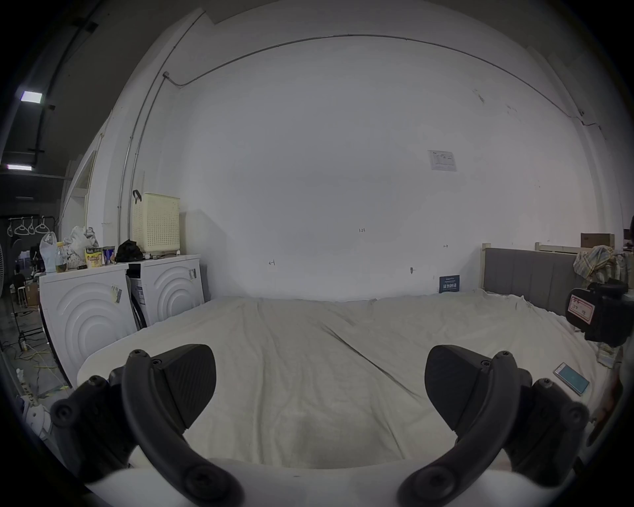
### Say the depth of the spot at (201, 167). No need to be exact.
~140 cm.

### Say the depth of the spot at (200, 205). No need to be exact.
~142 cm.

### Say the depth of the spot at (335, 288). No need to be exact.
~127 cm.

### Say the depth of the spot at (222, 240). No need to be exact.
~140 cm.

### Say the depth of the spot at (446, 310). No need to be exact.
~80 cm.

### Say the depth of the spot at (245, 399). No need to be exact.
~36 cm.

